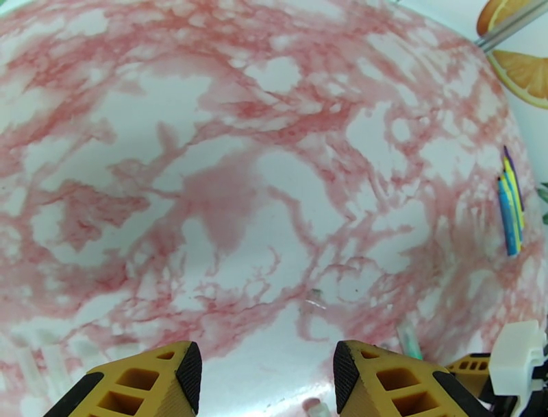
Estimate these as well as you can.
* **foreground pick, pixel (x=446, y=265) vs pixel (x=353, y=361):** Pixel (x=353, y=361)
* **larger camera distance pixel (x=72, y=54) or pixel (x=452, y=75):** Pixel (x=452, y=75)
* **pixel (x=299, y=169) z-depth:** 21.4 centimetres
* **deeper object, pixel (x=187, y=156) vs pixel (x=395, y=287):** Pixel (x=395, y=287)
